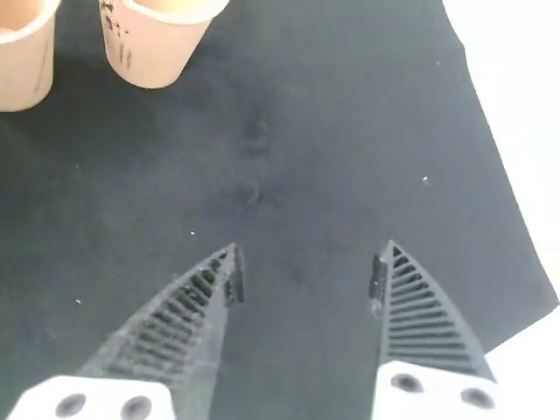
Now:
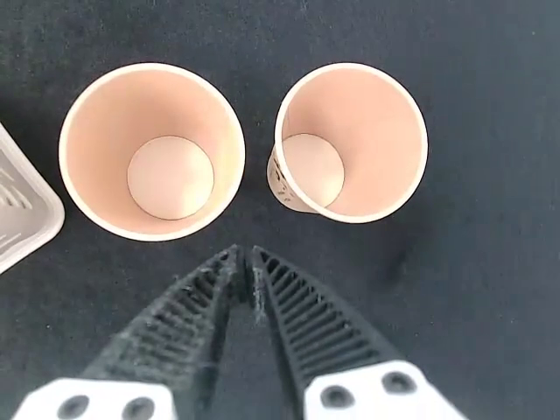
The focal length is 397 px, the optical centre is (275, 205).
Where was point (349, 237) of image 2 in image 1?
[205, 107]
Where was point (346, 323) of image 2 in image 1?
on the gripper
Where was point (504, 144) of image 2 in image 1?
[311, 17]
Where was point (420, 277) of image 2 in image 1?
[278, 132]
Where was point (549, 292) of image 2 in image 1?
[383, 128]
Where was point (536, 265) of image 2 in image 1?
[366, 108]
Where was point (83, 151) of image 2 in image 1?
out of view
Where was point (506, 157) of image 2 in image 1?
[316, 26]
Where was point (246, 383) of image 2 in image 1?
[144, 256]
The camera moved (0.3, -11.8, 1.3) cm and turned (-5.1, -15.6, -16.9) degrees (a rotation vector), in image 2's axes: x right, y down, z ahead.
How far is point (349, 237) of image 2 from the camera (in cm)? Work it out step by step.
In image 1: (205, 107)
Lens distortion: small
Without the rotation = (205, 107) rotated by (5.1, 15.6, 16.9) degrees = (350, 68)
Parallax in y = 68 - 237 = -169 px
Pixels from centre = 68 - 205 = -137 px
Depth = (focal length * move down - pixels from centre * move ahead) / parallax = (397 * (-11.8) - (-137) * 1.3) / (-169) = (-4684.6 - (-178.1)) / (-169) = -4506.5 / (-169) = 26.7 cm
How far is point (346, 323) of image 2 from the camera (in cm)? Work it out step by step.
In image 1: it moves with the camera, so can't triangulate
Estimated depth ≈ 9.8 cm
